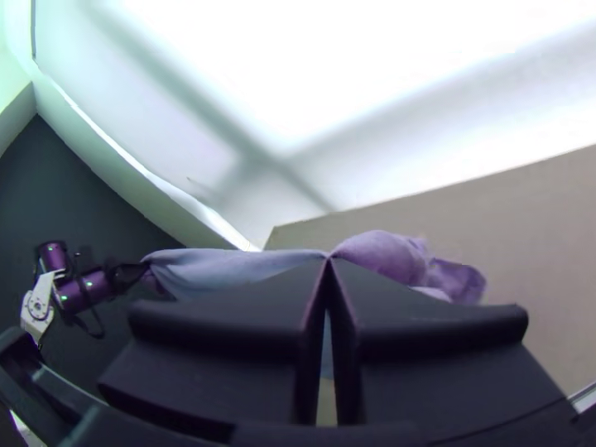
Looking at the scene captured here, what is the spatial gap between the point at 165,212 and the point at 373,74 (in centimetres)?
117.4

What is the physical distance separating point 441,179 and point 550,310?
0.379 m

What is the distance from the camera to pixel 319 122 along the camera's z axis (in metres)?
0.538

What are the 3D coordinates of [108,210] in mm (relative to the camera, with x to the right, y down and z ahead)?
(-1099, -38, 1382)

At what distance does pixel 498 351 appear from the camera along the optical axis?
37mm

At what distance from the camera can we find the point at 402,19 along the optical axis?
12.10 inches

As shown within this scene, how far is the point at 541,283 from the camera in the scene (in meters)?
0.241

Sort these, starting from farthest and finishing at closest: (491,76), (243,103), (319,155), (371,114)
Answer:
(319,155) > (243,103) > (371,114) > (491,76)

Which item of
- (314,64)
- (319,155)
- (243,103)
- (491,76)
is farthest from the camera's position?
(319,155)

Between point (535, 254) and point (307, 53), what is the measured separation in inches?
18.23

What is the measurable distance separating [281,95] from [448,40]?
32.4 cm

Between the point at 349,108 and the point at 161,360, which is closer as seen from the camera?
the point at 161,360

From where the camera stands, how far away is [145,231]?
1.514 meters

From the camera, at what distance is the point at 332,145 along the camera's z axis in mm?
577

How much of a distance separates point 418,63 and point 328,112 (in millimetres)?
202

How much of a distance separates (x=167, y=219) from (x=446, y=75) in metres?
1.371

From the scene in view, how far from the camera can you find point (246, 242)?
1.213 meters

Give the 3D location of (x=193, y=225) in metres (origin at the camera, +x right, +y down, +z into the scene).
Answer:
(-0.485, 0.018, 1.258)

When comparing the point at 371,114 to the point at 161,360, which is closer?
the point at 161,360

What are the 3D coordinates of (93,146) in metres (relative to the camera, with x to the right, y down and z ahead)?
(-0.942, -0.310, 1.015)

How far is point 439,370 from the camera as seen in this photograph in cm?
3.6

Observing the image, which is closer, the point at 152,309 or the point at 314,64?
the point at 152,309

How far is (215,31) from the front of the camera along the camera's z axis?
424 millimetres
